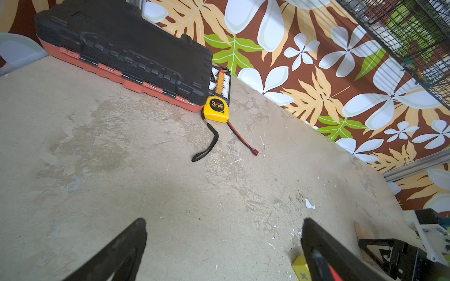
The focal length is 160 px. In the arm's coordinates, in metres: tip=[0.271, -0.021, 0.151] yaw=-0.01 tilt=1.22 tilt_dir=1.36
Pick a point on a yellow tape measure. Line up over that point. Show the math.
Yellow tape measure: pixel (214, 111)
Where the gripper would land: (165, 256)
Offset right in the image: about 0.044 m
Offset up in the image: about 0.241 m
Image right, in the arm's axes = (cos(yaw), sin(yaw)) = (cos(-0.01), sin(-0.01)) = (1.000, -0.010)
Image up, in the arm's axes = (-sin(yaw), cos(yaw)) = (0.010, 1.000)
Move = offset right * image right + offset up * image up = 0.044 * (1.000, -0.010) + 0.241 * (0.010, 1.000) = (0.046, 0.241) m
Goal = tip + move = (0.271, -0.021) + (0.046, 0.241) = (0.317, 0.220) m
Length of the move = sqrt(0.046^2 + 0.241^2) = 0.245 m
Lined up before moving (within 0.02 m)? 0.245 >= 0.02, so no
